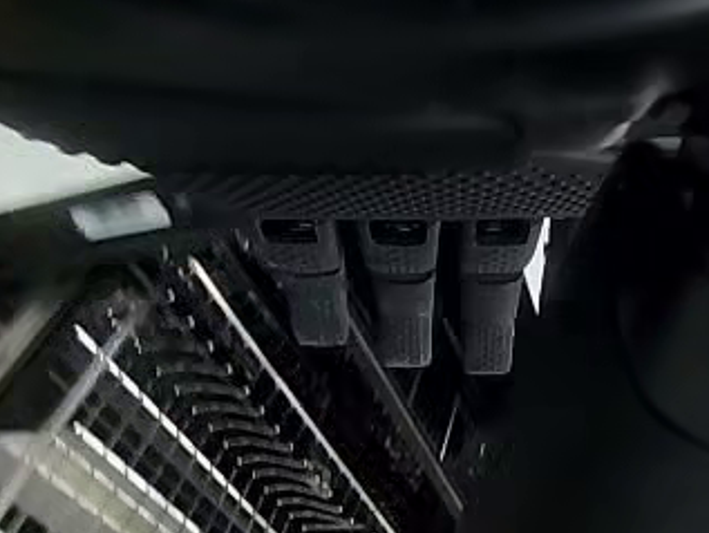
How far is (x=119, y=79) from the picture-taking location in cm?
7.0

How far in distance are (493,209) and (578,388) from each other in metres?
0.030

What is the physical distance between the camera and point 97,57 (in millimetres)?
68

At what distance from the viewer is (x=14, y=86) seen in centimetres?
7.2

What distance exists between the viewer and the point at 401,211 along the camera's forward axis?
0.298ft

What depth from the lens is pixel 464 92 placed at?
6.5 cm

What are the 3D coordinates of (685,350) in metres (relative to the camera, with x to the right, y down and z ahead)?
(0.030, 0.007, 0.057)

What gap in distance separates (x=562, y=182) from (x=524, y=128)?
0.019 m

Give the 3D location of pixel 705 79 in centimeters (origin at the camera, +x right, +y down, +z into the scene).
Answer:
(3.1, -1.7, 5.8)

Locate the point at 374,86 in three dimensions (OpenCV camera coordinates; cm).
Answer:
(0.2, -1.7, 6.6)

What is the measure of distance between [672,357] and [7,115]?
0.229ft

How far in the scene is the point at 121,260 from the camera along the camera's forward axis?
47.6cm

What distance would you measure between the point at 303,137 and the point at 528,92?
0.078 ft

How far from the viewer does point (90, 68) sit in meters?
0.069

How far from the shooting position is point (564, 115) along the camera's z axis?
2.49 inches

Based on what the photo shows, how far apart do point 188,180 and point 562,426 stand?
0.051m

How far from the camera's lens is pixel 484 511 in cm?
8.2
